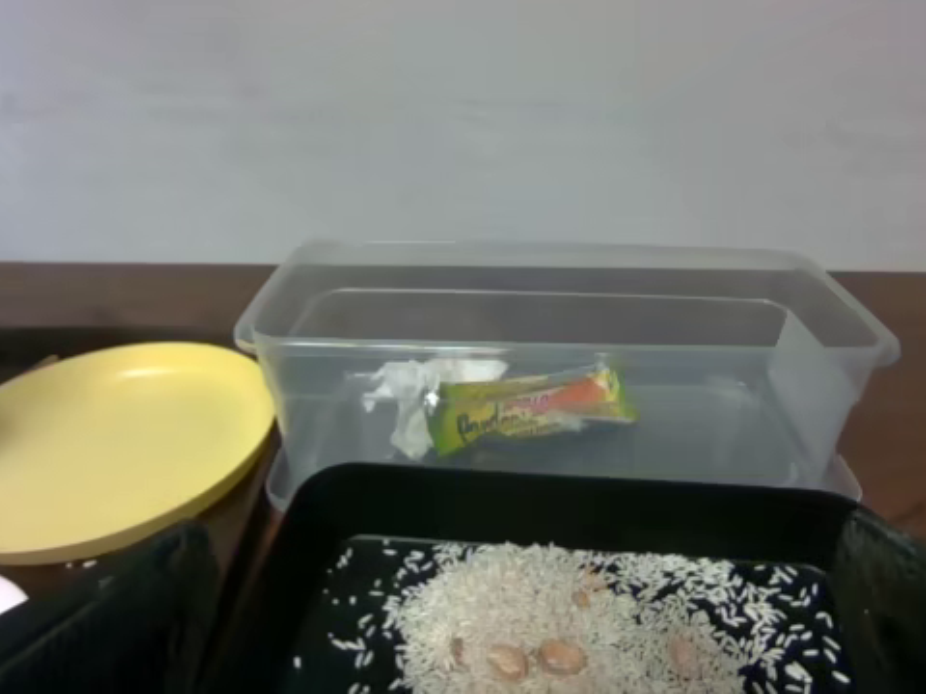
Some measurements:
* **distance, fingertips to the plate at (99, 450) (millimeters):** 363
